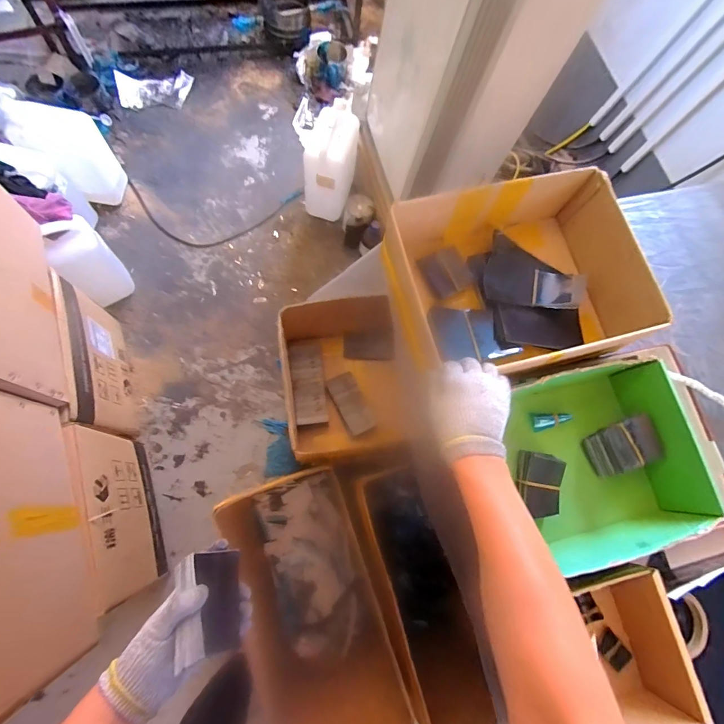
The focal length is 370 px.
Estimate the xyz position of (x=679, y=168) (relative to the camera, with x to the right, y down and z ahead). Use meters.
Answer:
(0.983, -0.594, 1.246)

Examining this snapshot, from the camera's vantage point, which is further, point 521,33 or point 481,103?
point 481,103

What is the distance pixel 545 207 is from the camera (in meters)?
0.688

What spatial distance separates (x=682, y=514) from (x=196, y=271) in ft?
4.986

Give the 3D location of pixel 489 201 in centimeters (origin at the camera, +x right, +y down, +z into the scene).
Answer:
(19.9, -25.1, 61.6)

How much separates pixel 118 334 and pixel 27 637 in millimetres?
930

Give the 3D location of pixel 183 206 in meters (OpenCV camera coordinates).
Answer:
(-0.739, -0.633, 1.539)

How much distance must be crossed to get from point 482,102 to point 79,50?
1754 millimetres

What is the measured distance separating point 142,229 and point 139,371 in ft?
1.897

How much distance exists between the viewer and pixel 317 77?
1834 millimetres

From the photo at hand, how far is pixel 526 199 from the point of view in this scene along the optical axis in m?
0.645

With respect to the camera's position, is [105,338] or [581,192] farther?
[105,338]

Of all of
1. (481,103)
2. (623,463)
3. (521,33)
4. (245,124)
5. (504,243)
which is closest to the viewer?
(623,463)

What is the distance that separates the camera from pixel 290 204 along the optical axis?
1.576 meters

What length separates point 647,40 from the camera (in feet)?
4.238

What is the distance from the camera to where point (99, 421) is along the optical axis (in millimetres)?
987

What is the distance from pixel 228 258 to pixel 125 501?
0.934 m

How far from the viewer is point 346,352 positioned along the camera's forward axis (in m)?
1.000

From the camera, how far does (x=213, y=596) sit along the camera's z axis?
1.339 feet

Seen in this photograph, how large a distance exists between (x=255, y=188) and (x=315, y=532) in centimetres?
137.9

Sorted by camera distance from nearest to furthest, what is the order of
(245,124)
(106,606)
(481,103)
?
(106,606)
(481,103)
(245,124)

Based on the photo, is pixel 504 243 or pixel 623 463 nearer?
pixel 623 463

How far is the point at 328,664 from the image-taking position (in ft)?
2.943
